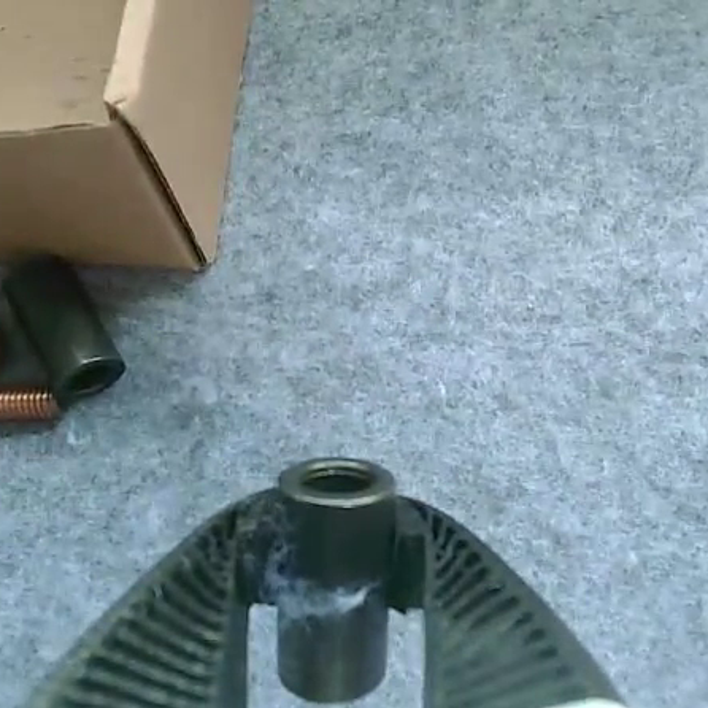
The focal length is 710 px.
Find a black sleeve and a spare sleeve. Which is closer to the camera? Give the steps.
Black sleeve: pixel (330, 604), depth ≈ 10.8 cm
Spare sleeve: pixel (61, 330), depth ≈ 17.9 cm
Comparison: 10.8 < 17.9
Answer: black sleeve
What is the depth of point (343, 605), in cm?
10.8
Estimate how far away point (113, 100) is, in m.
0.135
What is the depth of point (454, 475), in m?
0.182
